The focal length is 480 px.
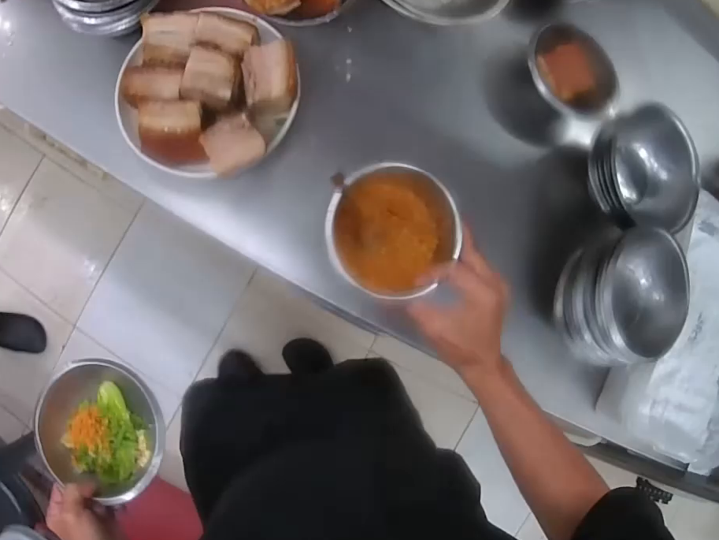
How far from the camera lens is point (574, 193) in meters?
0.662

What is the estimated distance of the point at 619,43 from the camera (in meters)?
0.654

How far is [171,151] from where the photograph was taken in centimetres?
48.1

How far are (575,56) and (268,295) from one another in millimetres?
929

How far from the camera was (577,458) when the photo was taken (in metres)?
0.375

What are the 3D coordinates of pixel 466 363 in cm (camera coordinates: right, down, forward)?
(9.4, 8.3, 41.3)

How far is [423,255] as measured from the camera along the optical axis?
1.559ft

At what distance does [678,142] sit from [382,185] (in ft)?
1.352

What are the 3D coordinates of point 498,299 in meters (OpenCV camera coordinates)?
(0.122, 0.028, 0.413)

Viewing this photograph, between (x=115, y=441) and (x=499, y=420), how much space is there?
1.256ft

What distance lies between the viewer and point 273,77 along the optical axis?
486mm

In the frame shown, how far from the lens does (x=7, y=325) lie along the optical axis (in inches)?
45.71

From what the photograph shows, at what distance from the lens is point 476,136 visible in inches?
24.12

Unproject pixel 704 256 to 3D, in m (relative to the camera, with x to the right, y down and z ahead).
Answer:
(0.554, 0.001, 0.630)

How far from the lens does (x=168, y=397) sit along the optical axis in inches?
50.53

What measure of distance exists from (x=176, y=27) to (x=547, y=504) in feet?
2.006
